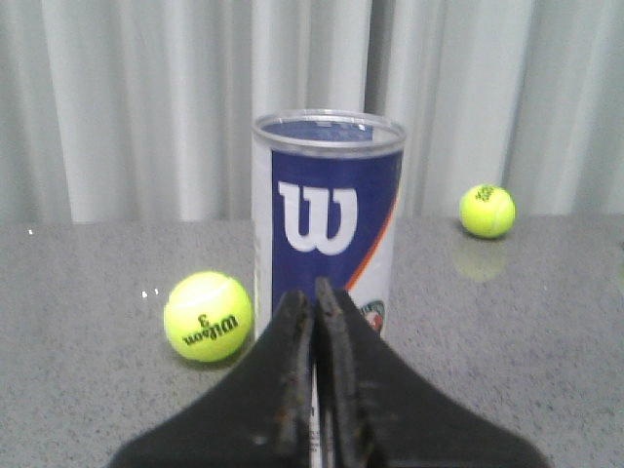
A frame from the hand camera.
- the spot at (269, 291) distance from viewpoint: 23.9 centimetres
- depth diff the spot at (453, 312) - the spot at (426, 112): -19.8 centimetres
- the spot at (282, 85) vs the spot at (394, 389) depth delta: 53.5 centimetres
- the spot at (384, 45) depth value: 61.2 centimetres
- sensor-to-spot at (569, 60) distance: 65.1 centimetres
